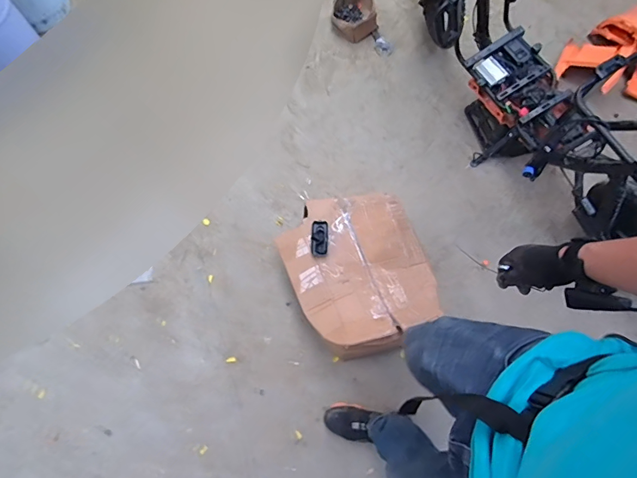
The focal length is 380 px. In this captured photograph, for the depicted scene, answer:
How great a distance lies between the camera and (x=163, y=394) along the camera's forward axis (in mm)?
1236

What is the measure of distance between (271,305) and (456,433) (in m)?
0.882

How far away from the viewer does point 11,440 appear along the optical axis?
1205 mm

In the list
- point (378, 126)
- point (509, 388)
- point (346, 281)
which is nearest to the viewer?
point (509, 388)

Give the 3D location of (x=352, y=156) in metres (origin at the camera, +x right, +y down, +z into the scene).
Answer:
(0.133, -0.323, 1.509)

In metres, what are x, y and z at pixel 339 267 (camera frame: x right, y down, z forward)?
(0.064, 0.085, 1.173)

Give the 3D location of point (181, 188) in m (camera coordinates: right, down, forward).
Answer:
(-0.549, -0.203, 1.538)

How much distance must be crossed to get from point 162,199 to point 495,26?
159.7 centimetres

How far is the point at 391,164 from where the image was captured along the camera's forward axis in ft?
4.943

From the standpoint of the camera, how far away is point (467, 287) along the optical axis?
135.2 cm

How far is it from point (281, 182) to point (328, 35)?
740 mm

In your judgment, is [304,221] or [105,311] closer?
[304,221]

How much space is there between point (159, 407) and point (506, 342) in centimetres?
110.3

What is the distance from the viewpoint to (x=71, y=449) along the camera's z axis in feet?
3.900

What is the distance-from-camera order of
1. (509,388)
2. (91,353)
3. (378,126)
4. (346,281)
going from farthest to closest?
(378,126), (91,353), (346,281), (509,388)

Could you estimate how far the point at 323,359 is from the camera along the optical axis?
1.278 m

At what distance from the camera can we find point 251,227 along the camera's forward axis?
1.424m

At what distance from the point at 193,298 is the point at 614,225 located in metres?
1.381

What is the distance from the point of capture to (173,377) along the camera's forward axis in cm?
125.0

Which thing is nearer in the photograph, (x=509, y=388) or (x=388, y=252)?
(x=509, y=388)

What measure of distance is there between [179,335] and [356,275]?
0.638m

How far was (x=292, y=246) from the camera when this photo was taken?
1196mm

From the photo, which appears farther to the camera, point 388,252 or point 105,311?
point 105,311
